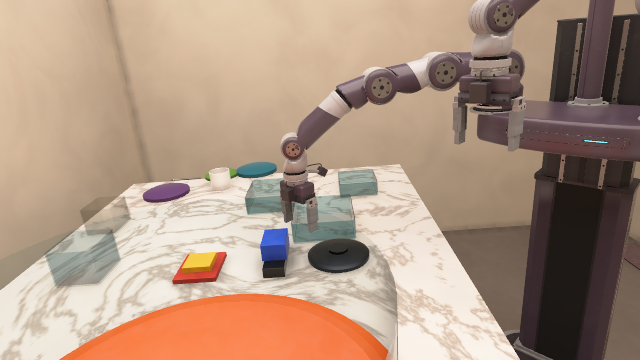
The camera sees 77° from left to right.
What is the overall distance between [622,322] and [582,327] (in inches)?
33.88

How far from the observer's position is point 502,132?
1.02 m

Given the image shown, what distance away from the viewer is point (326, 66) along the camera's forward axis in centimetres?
244.8

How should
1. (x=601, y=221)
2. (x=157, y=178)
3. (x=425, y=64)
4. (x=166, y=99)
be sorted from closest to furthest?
1. (x=425, y=64)
2. (x=601, y=221)
3. (x=166, y=99)
4. (x=157, y=178)

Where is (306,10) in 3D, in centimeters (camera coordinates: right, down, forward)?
(-7.8, -98.3, 234.3)

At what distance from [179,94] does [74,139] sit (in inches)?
28.58

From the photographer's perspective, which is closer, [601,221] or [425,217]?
[601,221]

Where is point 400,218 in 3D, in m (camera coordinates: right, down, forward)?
(0.276, 0.132, 1.387)

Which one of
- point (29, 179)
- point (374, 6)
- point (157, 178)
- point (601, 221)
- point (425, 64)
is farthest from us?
point (157, 178)

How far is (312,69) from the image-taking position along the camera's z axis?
2.45 meters

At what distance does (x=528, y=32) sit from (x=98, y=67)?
2.45m

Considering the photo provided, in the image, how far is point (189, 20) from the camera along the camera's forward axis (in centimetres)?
236.2

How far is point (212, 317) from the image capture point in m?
0.92

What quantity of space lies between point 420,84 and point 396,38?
151.2 centimetres

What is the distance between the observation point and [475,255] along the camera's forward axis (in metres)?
2.50

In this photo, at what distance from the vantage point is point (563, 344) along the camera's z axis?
1319mm

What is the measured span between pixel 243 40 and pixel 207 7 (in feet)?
0.88

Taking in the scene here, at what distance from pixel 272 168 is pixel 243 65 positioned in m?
0.83

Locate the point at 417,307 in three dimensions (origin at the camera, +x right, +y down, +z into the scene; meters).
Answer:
(0.227, 0.296, 0.939)

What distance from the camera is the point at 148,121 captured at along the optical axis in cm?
256.3

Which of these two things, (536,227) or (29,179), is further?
(29,179)

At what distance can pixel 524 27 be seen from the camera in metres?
2.37

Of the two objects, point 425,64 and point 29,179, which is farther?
point 29,179
